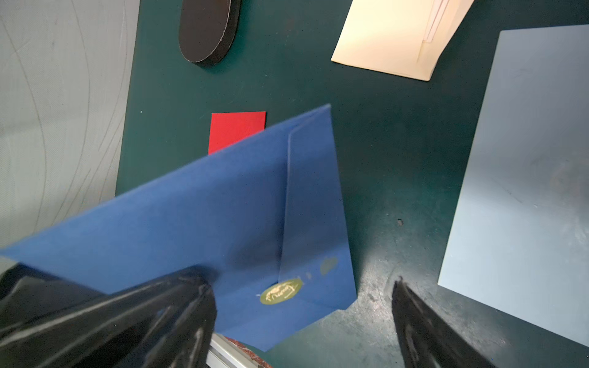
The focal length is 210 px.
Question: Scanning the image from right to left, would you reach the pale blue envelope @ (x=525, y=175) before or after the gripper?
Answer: before

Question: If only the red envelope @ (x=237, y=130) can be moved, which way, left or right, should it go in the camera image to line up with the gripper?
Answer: right

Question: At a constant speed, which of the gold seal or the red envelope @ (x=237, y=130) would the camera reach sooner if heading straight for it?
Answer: the gold seal

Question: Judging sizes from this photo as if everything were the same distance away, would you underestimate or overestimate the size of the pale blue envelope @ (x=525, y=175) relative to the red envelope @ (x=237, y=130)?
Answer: overestimate

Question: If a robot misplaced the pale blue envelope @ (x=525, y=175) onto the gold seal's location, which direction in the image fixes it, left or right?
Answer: right

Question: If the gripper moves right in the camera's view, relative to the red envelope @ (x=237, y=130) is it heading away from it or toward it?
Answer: away from it

